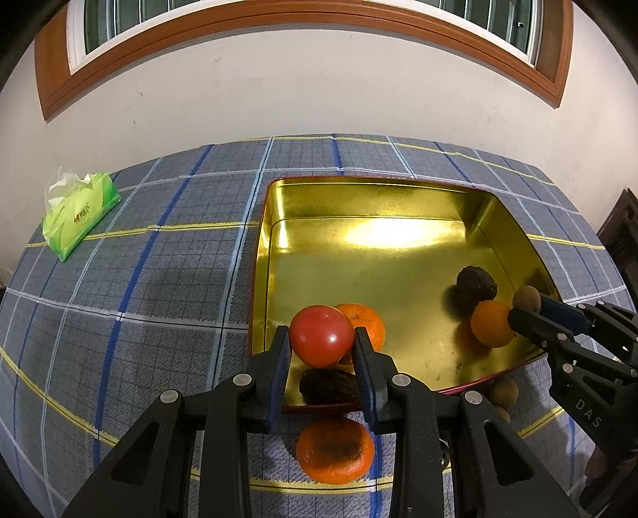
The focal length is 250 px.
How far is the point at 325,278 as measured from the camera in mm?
195

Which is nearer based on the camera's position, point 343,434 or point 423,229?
point 343,434

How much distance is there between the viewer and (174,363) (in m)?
0.15

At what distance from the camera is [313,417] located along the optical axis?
13.0 centimetres

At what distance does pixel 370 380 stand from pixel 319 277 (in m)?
0.12

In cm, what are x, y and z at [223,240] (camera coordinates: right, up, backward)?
(-9.3, 2.9, -22.1)

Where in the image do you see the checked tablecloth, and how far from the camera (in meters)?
(119, 279), 0.187 meters

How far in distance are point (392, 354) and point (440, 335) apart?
0.04 metres

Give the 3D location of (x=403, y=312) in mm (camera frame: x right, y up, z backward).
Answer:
(64, -33, -177)

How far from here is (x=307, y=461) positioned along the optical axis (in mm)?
95

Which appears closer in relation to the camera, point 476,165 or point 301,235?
point 301,235

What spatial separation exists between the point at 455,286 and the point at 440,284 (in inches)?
0.62

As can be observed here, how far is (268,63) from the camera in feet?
1.16

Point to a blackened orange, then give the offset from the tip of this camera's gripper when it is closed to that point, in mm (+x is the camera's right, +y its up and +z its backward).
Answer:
(333, 449), offset (7, -53, 34)

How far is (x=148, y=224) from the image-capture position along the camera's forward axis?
23.6 centimetres

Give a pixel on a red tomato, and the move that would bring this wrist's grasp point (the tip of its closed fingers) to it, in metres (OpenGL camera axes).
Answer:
(321,336), offset (0.001, 0.007, 0.029)

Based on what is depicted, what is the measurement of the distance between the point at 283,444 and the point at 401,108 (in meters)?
0.62

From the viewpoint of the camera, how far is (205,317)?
0.560 feet

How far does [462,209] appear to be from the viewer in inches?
9.18

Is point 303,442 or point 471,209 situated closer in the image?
point 303,442

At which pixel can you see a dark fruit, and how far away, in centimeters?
[327, 385], 11.7 centimeters
